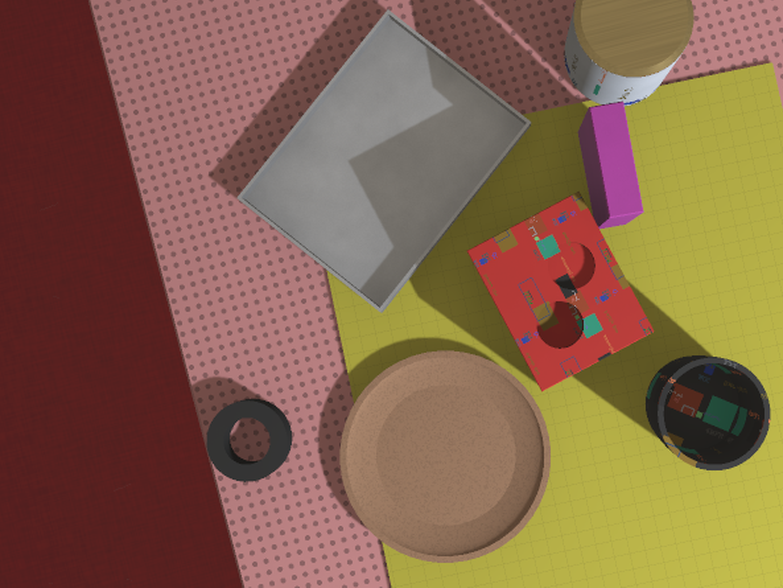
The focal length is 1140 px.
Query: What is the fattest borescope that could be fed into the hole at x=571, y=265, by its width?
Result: 0.03 meters
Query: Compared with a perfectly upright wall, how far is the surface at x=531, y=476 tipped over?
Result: 68 degrees
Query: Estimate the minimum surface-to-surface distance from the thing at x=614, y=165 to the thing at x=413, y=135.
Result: 0.03 meters
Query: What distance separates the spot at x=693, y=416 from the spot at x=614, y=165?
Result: 0.20 meters
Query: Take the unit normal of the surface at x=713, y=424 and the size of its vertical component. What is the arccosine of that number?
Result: 0 degrees
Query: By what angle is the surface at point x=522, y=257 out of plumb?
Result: 90 degrees
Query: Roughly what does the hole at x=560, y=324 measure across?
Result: 0.03 meters
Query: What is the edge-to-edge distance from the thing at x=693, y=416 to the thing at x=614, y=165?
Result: 0.10 meters
